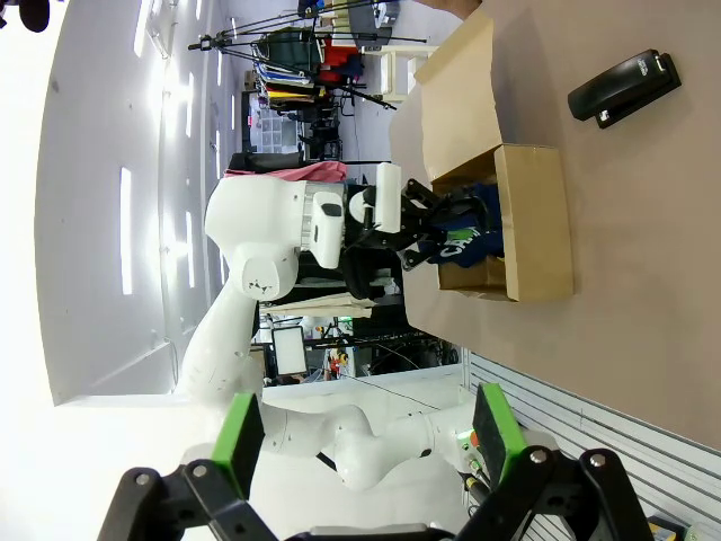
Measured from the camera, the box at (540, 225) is 441 mm away.
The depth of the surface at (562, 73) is 407 mm.
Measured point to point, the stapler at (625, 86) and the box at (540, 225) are 197 mm apart.
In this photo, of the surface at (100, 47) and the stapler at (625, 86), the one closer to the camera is the stapler at (625, 86).
